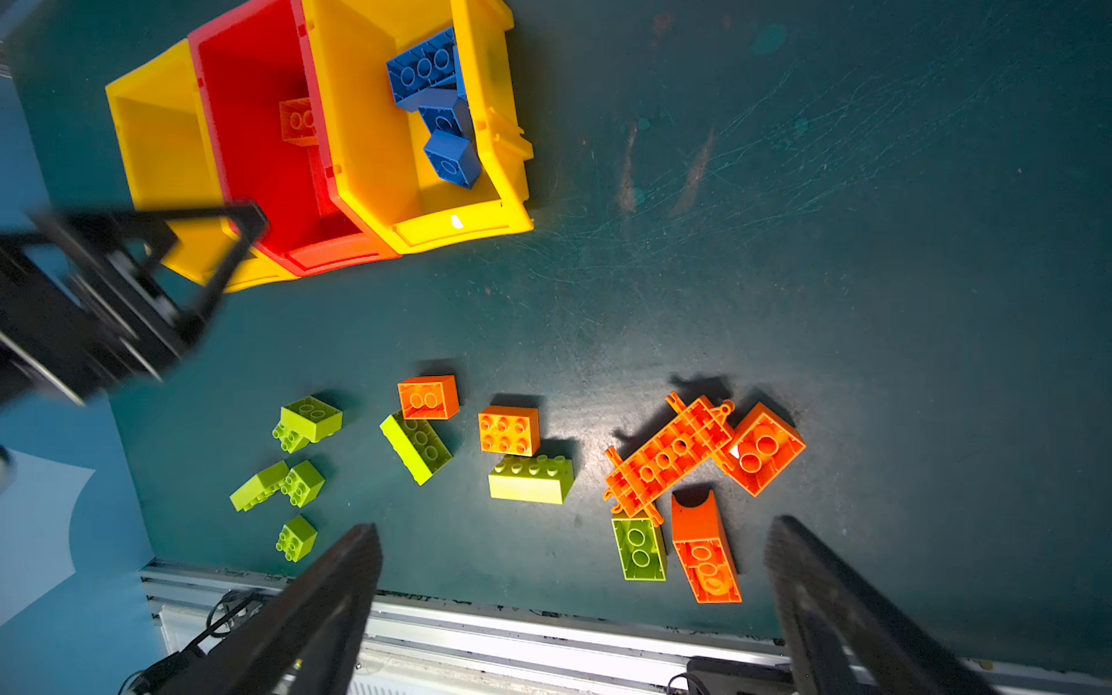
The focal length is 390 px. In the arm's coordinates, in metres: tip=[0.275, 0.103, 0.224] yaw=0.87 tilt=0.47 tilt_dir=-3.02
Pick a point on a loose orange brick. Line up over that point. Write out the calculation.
Loose orange brick: pixel (508, 430)
Spot straight below the gripper: (654, 350)
Error right in the image ≈ -0.114 m
Error up in the image ≈ -0.068 m
Image right, in the arm's axes = (cos(yaw), sin(yaw)) = (cos(0.87), sin(0.87)) = (0.645, 0.764)
Image up, in the arm's axes = (-sin(yaw), cos(yaw)) = (-0.764, 0.645)
Move = error right × image right + error up × image up = -0.114 × (0.645, 0.764) + (-0.068) × (-0.764, 0.645) = (-0.022, -0.131) m
Goal = tip + move = (0.275, 0.103) + (-0.022, -0.131) = (0.253, -0.028) m
Distance to move = √((-0.022)² + (-0.131)²) = 0.133 m
Lined up already (within 0.02 m)? 0.133 ≥ 0.02, so no
